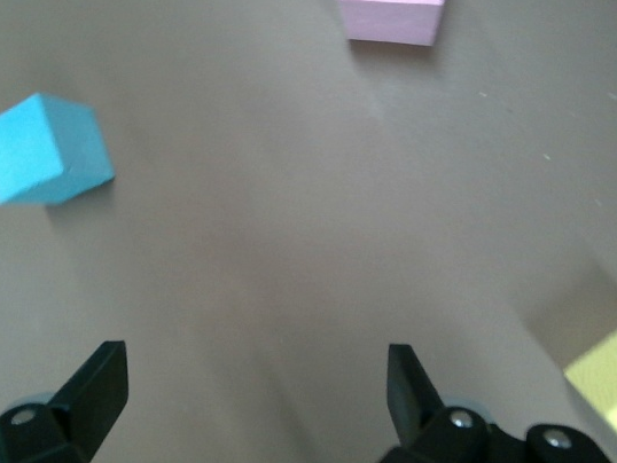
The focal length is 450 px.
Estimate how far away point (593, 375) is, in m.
0.252
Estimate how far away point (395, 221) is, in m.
0.305
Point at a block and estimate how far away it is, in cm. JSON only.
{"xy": [41, 149], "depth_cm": 30.7}
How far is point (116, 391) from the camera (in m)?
0.141
